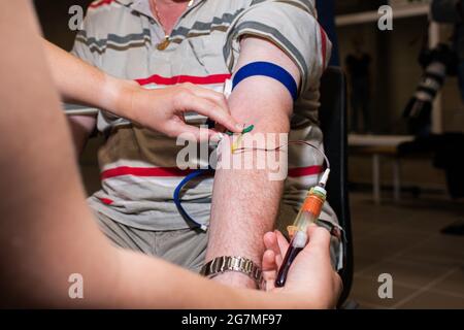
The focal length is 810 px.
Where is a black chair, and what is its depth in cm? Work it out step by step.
Location: (338, 160)
Endpoints: (330, 67), (344, 300)
Apparent size = √((344 − 330)² + (300 − 67)²) = 233 px
Physical size ≈ 38.9 cm
Distance = focal length × physical size / apparent size = 810 × 38.9 / 233 = 135.2 cm
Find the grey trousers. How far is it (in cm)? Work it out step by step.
Location: (181, 240)
Endpoints: (103, 232), (338, 242)
Apparent size = √((338 − 103)² + (242 − 232)²) = 235 px
Physical size ≈ 33.9 cm
Distance = focal length × physical size / apparent size = 810 × 33.9 / 235 = 116.8 cm
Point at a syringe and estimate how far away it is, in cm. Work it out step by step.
Location: (302, 226)
Endpoints: (276, 286), (328, 169)
Apparent size = √((328 − 276)² + (286 − 169)²) = 128 px
Physical size ≈ 14.8 cm
Distance = focal length × physical size / apparent size = 810 × 14.8 / 128 = 93.7 cm
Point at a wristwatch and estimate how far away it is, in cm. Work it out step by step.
Location: (232, 266)
Endpoints: (204, 265), (261, 271)
Apparent size = √((261 − 204)² + (271 − 265)²) = 57 px
Physical size ≈ 6.7 cm
Distance = focal length × physical size / apparent size = 810 × 6.7 / 57 = 95.2 cm
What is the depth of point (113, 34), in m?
1.281
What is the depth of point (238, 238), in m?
0.973
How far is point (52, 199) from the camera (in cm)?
63.9
